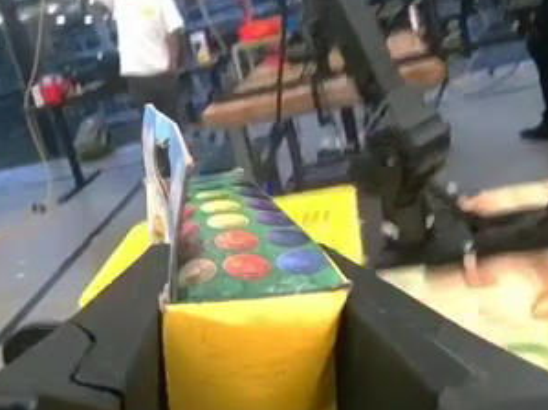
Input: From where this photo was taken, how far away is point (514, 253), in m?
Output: That's 0.679 m.
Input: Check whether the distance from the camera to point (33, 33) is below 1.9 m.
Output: Nope.
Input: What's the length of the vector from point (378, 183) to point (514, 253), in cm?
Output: About 15.9 cm apart.
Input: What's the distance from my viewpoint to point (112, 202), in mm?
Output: It's 4164 mm away.
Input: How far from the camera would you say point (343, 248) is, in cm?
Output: 34.4 cm from the camera.
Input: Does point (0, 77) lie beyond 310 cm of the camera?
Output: Yep.
